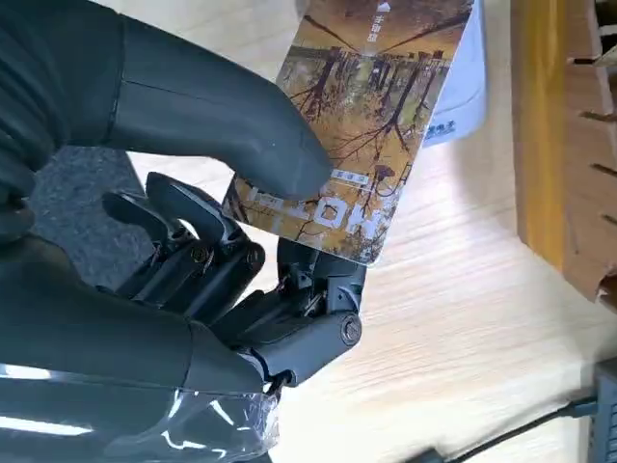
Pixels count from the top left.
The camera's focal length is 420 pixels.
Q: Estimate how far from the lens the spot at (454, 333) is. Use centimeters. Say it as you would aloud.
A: thirty-four centimetres
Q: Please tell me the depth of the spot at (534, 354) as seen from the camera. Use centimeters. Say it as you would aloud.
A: thirty-six centimetres
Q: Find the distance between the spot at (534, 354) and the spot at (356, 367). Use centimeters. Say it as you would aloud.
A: sixteen centimetres
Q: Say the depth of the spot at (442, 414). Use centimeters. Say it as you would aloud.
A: thirty-eight centimetres
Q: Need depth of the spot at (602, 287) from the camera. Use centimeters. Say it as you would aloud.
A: twenty-three centimetres
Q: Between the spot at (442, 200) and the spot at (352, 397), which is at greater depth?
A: the spot at (352, 397)
